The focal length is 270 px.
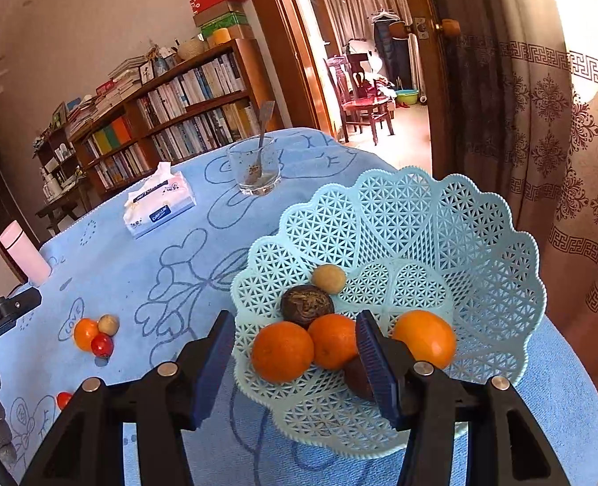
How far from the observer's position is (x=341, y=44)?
3783mm

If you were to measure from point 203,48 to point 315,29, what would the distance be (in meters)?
1.759

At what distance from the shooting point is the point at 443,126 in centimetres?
56.3

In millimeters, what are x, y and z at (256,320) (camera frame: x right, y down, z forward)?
(-31, 57, 194)

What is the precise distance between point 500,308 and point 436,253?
0.078 m

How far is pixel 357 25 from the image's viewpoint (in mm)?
3535

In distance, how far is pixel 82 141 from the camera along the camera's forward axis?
151.3cm

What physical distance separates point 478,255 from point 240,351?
18.1 centimetres

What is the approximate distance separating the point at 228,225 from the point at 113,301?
193 mm

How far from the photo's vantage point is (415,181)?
8.33 inches

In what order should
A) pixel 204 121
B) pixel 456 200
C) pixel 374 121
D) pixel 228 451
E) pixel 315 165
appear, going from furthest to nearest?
pixel 374 121 > pixel 204 121 > pixel 315 165 > pixel 456 200 > pixel 228 451

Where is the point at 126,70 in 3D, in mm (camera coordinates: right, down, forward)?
(-943, -964, 1057)

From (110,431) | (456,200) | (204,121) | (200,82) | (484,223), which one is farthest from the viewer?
(204,121)

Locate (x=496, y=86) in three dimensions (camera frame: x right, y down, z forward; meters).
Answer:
(0.648, -0.513, 0.603)

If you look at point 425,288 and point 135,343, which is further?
point 135,343

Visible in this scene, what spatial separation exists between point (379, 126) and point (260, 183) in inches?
112.09

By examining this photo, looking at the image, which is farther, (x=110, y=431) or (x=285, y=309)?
(x=285, y=309)

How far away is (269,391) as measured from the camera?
14.5 cm

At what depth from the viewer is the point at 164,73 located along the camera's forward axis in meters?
1.082

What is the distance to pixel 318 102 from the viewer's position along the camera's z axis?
137.9 cm

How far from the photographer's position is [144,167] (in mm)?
1579

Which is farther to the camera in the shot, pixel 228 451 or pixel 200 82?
pixel 200 82

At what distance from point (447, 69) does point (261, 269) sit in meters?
0.931
